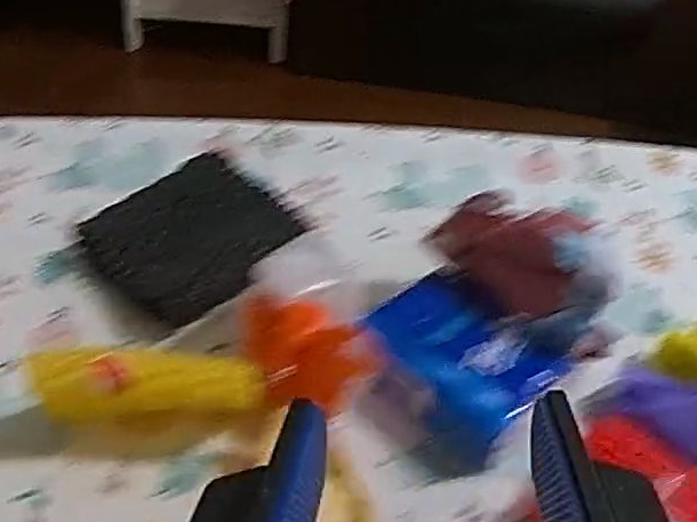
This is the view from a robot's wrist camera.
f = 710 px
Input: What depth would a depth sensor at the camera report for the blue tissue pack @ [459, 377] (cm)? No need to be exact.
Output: 25 cm
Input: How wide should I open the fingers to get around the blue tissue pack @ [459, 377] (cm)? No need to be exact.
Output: 7 cm
